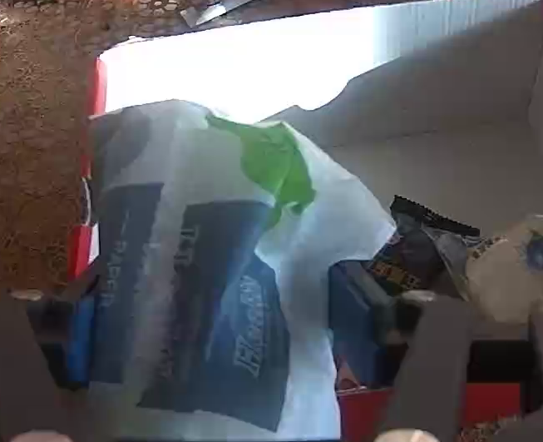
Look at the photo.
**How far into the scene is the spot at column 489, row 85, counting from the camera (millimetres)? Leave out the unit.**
385

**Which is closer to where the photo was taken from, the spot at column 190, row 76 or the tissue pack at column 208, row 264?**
tissue pack at column 208, row 264

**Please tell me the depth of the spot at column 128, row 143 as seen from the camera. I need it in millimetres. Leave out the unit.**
132

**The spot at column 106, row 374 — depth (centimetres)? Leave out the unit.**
10.5

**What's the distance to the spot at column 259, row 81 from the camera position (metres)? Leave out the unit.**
0.368

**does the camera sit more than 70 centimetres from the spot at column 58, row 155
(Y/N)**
N

